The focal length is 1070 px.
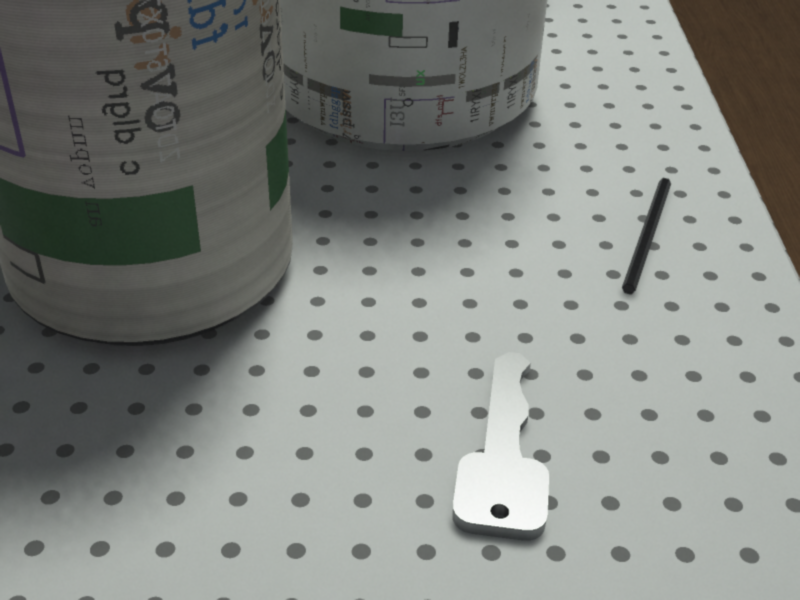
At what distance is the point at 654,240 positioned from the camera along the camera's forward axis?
29.7 cm

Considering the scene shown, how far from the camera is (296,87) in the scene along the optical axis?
32.5cm

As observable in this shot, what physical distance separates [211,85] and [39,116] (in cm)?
3.5

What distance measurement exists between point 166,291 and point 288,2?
10.8cm

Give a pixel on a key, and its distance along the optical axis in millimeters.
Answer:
(503, 467), 227 millimeters

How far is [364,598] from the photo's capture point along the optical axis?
0.672ft

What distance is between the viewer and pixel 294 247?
29.1 centimetres

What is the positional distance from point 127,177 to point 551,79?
18.8 centimetres

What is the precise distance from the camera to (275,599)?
20.4 centimetres

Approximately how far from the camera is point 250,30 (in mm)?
223

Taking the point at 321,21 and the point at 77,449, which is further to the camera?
the point at 321,21

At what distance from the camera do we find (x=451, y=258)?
0.288 m

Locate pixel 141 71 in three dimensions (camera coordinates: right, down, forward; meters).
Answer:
(-0.051, -0.045, 0.210)

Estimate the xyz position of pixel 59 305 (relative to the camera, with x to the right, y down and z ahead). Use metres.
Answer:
(-0.079, 0.001, 0.249)

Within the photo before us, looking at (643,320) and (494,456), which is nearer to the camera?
(494,456)

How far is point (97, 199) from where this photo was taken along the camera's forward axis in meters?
0.227

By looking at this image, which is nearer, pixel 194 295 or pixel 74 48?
pixel 74 48
